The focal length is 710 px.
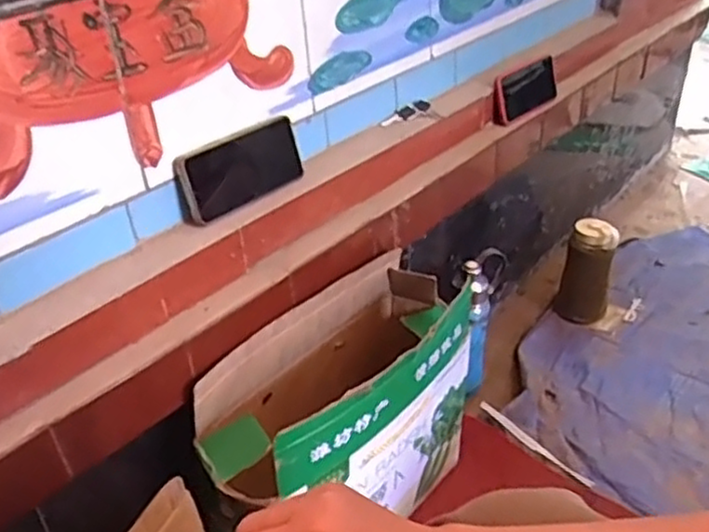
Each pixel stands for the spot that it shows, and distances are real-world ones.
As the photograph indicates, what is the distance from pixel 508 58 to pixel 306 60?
469 millimetres

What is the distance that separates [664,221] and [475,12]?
767 millimetres

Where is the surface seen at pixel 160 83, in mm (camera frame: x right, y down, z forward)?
(-187, -176, 679)

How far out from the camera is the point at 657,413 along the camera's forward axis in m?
1.11

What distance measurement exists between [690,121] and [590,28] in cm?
83.4

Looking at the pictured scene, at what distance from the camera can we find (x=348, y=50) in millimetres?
869

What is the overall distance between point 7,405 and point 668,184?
1.52 meters

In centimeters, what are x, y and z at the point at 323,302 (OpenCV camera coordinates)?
(-3.8, 4.4, 85.3)

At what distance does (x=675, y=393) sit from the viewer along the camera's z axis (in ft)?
3.75

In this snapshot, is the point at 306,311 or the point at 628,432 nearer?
the point at 306,311

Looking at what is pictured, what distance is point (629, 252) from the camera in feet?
4.75

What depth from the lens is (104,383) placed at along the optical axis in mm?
650

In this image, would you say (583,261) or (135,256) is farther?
(583,261)

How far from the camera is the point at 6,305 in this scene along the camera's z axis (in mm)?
637

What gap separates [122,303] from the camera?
672 mm

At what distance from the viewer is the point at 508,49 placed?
1.17 m

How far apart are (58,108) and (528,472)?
784mm

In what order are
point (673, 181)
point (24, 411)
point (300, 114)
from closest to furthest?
point (24, 411) < point (300, 114) < point (673, 181)

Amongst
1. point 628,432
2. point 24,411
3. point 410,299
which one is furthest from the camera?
point 628,432

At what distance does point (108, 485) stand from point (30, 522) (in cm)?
9.1

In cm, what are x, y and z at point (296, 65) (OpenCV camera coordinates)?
(-6.6, -22.9, 80.6)

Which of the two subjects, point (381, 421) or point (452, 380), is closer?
point (381, 421)

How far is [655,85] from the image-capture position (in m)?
1.93
